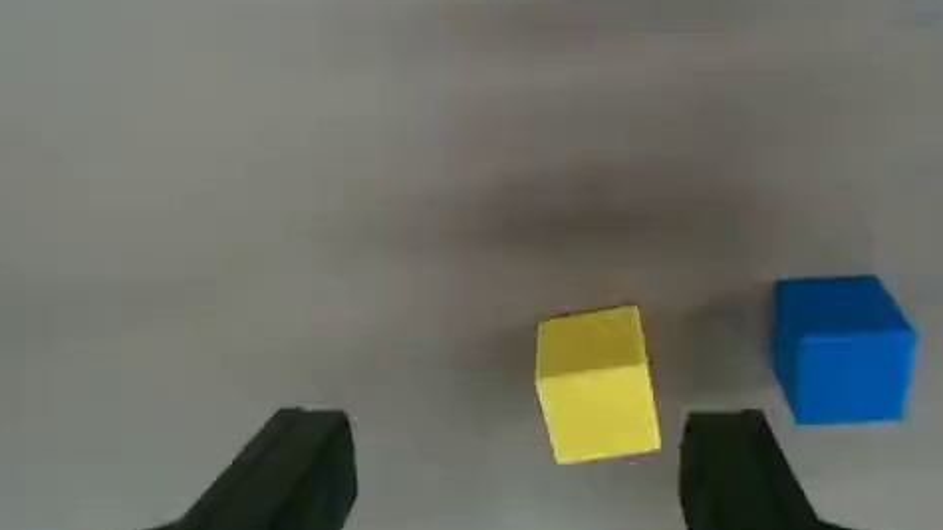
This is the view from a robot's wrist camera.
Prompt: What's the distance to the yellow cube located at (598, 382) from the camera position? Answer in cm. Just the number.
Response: 33.0

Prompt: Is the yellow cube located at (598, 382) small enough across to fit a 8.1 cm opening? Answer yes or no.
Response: Yes.

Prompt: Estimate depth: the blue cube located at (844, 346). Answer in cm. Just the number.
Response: 32.4

